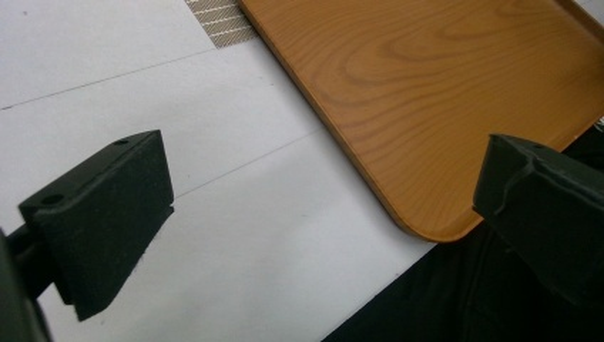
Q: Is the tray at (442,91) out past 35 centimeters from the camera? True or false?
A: false
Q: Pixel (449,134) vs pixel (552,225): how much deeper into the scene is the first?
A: By about 17.3 centimeters.
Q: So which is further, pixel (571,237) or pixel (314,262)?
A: Pixel (314,262) is further away.
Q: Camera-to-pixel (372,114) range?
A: Maybe 22.8 centimeters.
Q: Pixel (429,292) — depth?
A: The depth is 18.4 centimeters.
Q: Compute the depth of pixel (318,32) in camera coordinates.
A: Depth: 25.1 centimeters.
